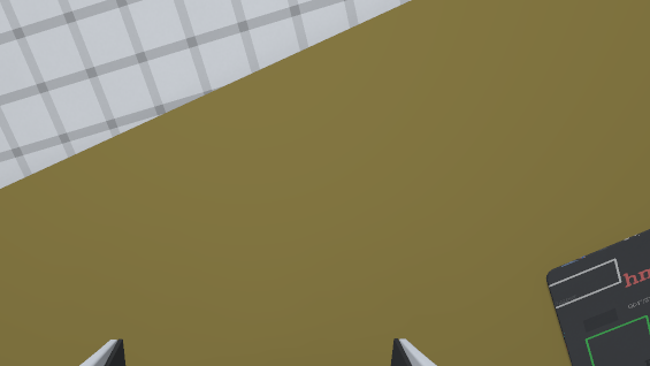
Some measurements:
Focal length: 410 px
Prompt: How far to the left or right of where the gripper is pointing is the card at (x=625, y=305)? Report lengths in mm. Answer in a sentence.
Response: Seen from the wrist camera, the card at (x=625, y=305) is offset from the fingertips by 124 mm right.

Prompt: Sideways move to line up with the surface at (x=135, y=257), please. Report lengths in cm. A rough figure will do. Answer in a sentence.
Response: Compared with the fingertips, the surface at (x=135, y=257) sits off to the side by 4 cm left.

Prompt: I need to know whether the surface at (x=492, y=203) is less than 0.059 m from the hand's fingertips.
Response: Nope.

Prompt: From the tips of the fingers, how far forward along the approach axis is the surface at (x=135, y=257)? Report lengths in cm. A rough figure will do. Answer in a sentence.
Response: The remaining forward travel before the fingers are even with the surface at (x=135, y=257) is 3 cm.

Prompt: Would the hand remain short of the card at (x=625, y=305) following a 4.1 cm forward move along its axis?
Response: Nope.

